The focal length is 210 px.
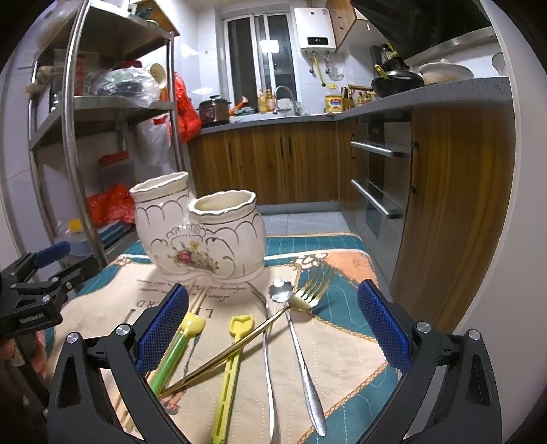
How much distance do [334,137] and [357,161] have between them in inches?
20.31

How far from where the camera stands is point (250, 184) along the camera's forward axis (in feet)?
5.493

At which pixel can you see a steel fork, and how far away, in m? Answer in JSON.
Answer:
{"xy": [266, 359], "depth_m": 0.152}

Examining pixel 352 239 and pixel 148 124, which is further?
pixel 148 124

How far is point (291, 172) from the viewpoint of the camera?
5.268ft

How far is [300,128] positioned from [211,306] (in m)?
1.507

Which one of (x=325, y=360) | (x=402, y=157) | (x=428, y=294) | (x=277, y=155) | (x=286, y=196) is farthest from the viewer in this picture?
(x=286, y=196)

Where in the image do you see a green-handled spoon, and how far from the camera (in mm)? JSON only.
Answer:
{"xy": [170, 355], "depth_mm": 147}

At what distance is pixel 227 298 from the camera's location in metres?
0.230

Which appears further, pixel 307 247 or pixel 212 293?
pixel 307 247

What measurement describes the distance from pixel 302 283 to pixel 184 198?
0.574 ft

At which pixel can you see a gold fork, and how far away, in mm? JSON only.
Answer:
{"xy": [259, 328], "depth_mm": 176}

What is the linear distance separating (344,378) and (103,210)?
0.729 metres

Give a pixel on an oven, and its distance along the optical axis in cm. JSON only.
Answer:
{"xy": [376, 178], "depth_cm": 81.4}

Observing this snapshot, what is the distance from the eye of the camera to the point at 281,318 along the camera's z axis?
19.7 centimetres

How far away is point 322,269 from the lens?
0.260 meters

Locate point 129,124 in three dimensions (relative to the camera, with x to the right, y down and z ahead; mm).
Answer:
(-740, -515, 795)

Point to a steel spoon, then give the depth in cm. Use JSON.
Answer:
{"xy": [310, 392], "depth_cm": 11.9}

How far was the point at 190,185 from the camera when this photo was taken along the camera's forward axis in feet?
5.442

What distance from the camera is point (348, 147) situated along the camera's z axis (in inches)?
47.43

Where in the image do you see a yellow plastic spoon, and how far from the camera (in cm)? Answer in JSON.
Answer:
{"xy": [229, 372], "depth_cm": 13.7}

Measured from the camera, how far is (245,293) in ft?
0.774

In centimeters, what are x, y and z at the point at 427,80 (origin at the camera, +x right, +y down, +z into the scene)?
(58.4, -55.5, 49.1)
